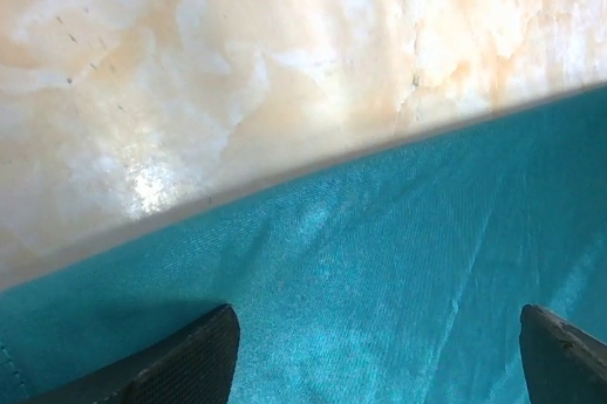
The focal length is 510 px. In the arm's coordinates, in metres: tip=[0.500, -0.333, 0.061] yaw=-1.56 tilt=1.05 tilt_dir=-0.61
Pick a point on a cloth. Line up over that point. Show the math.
Cloth: at (379, 264)
Going straight down, the gripper lands at: (308, 303)
Offset right in the image ≈ 0.034 m
Offset up in the image ≈ 0.011 m
Image right, in the arm's axes = (cos(yaw), sin(yaw)) = (cos(-1.56), sin(-1.56)) = (0.011, -1.000)
Image up, in the arm's axes = (-sin(yaw), cos(yaw)) = (1.000, 0.011)
Move = offset right × image right + offset up × image up = 0.034 × (0.011, -1.000) + 0.011 × (1.000, 0.011) = (0.011, -0.034) m
New position = tip + move = (0.500, -0.333) + (0.011, -0.034) = (0.511, -0.367) m
Distance to move = √(0.011² + (-0.034)²) = 0.036 m
Lined up to begin with (within 0.02 m)? 0.036 ≥ 0.02, so no
